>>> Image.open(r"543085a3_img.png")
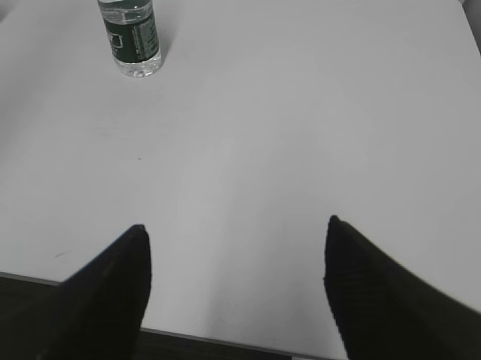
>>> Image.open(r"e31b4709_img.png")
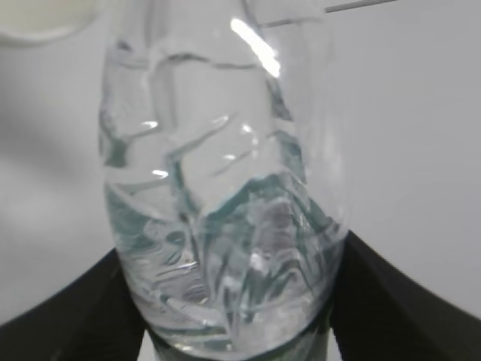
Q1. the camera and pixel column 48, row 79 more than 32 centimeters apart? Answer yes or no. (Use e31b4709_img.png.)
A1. No

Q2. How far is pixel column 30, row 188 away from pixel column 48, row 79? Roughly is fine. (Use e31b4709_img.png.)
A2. 7 centimeters

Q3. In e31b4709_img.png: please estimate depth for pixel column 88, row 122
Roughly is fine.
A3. 26 centimeters

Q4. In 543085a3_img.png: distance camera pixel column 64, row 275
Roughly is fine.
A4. 33 centimeters

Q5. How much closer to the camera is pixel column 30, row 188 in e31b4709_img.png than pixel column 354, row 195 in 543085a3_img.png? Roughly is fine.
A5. 18 centimeters

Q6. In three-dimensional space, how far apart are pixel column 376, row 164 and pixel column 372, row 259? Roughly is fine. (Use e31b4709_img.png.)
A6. 29 centimeters

